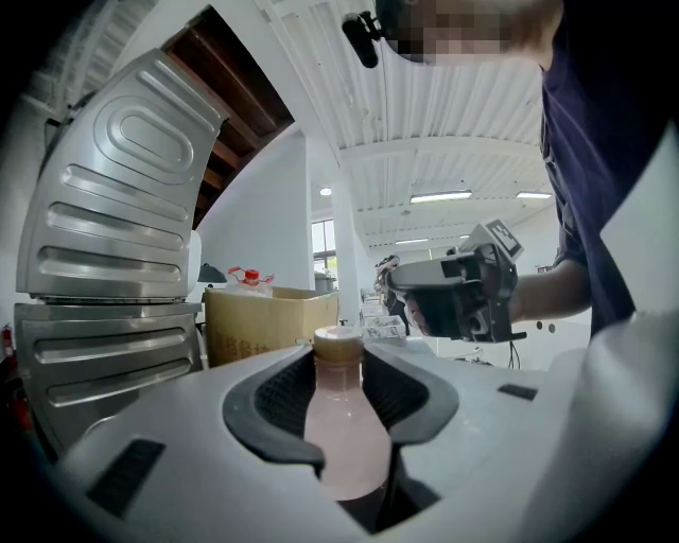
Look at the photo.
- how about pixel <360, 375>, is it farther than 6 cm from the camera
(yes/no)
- yes
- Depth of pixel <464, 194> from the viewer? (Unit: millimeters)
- I'd say 2301 mm.
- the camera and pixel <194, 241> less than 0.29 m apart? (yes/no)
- no
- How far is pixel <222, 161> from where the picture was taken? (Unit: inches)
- About 43.3 in from the camera.
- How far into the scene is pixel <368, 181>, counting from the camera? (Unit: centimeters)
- 252.9 cm from the camera.
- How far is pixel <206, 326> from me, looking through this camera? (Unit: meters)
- Around 0.639 m.
